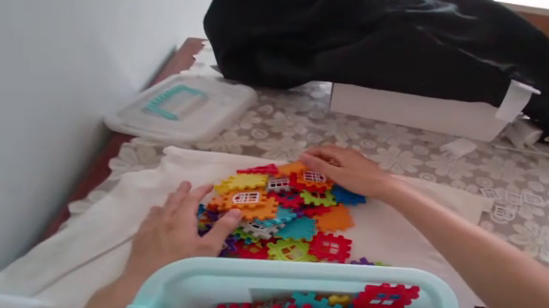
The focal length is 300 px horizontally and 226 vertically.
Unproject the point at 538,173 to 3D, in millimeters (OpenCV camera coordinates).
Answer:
(496, 37, 490)

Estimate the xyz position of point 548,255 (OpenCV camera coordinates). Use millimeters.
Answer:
(392, 183, 333)

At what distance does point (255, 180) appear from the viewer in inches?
16.68

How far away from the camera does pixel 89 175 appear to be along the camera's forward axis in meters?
0.497

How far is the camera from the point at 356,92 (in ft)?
2.071

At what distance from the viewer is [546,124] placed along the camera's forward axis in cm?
50.6

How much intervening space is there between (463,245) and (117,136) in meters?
0.548

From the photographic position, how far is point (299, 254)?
34.7 centimetres

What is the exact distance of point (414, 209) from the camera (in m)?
0.315

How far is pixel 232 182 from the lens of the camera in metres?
0.430

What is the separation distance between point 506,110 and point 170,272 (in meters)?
0.563

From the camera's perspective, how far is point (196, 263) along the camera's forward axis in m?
0.232

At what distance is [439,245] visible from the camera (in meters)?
0.283

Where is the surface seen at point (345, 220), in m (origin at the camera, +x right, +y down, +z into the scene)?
(0.096, 0.120, 0.396)
